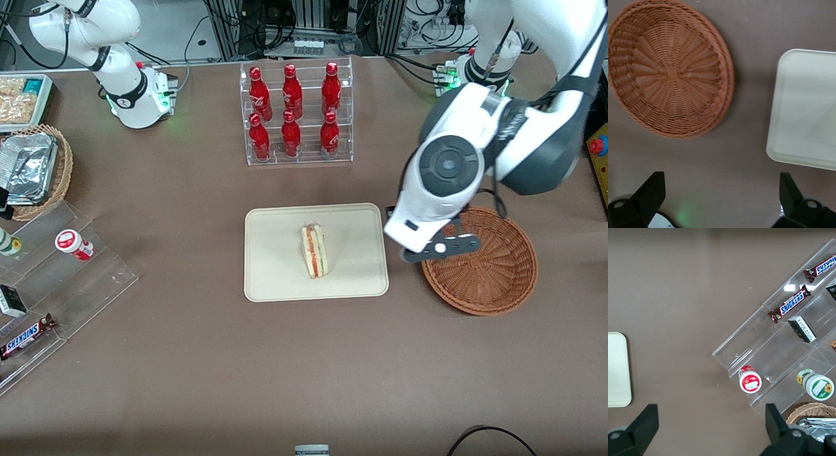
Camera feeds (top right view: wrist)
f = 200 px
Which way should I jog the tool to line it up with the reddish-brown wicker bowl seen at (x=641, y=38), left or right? Left.
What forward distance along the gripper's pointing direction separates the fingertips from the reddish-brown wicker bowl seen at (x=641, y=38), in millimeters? 300 millimetres.
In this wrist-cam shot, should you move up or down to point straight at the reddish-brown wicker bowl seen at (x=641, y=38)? Up.
